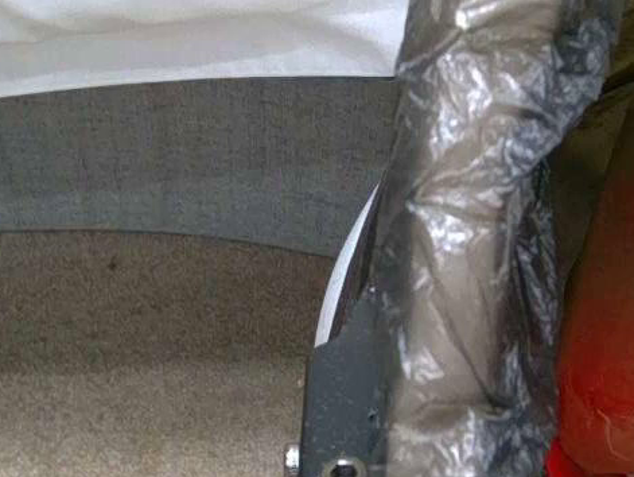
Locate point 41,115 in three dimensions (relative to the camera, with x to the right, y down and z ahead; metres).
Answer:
(-0.226, -0.075, 0.548)

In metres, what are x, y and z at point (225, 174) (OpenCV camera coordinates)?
(-0.082, -0.042, 0.595)

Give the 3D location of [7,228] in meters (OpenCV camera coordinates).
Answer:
(-0.285, -0.006, 0.615)

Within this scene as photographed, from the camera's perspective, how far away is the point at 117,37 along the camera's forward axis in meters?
0.352

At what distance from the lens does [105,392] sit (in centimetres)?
55.3

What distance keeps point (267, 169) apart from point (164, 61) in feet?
0.756

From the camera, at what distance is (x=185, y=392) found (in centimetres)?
55.9

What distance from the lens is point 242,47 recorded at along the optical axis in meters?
0.357

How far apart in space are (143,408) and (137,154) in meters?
0.163

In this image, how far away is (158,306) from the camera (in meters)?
0.595

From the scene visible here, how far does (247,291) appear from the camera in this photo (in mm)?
610

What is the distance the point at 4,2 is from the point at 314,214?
13.65 inches

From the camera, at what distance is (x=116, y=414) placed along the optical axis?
54.5 cm

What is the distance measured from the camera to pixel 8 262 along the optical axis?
60.3 centimetres

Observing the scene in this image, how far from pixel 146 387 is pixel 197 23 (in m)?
0.290

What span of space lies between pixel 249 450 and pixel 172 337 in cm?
10.5

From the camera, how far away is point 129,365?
0.567 meters
